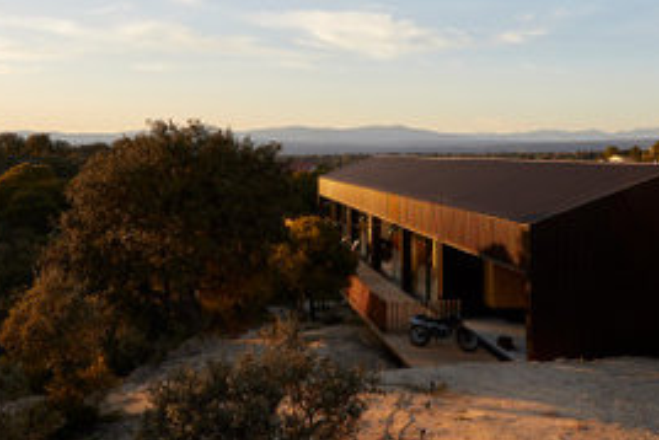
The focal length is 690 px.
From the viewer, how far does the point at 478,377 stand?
726 inches

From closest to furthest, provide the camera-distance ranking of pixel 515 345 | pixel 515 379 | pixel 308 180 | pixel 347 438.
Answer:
pixel 347 438, pixel 515 379, pixel 515 345, pixel 308 180

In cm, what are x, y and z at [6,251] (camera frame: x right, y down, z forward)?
(-1643, 168, 3369)

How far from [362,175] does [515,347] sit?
1888cm

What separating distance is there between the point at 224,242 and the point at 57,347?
8897 millimetres

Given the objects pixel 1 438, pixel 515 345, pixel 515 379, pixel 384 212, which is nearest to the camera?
pixel 1 438

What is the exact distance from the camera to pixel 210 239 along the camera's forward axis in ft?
80.5

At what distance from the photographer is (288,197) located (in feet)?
89.8

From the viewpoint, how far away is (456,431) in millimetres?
14730

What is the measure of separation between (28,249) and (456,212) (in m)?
22.0

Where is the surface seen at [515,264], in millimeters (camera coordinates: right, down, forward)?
(4761, 1068, 19500)

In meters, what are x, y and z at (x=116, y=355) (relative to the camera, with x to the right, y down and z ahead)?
(-7.51, 4.69, 24.21)

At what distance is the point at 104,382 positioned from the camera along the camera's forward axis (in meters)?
18.1

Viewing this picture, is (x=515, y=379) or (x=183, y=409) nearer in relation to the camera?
(x=183, y=409)

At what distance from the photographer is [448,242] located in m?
23.2

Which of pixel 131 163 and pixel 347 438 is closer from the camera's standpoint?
pixel 347 438

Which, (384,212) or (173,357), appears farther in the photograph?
(384,212)

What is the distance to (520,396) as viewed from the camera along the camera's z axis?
16.8 metres

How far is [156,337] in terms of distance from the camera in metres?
26.0

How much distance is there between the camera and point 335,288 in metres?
27.3

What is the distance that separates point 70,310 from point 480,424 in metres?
9.61

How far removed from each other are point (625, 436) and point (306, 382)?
775cm

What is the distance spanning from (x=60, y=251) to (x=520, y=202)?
1543 cm
